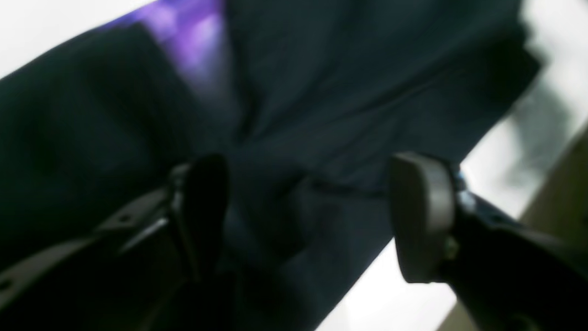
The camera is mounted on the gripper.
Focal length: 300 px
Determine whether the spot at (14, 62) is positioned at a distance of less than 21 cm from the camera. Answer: yes
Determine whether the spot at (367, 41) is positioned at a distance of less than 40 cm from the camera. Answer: yes
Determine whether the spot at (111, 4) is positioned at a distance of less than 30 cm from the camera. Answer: yes
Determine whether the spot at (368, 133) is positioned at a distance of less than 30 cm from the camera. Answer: yes
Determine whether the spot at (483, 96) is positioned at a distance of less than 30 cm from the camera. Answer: yes
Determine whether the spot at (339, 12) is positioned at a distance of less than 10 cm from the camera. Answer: no
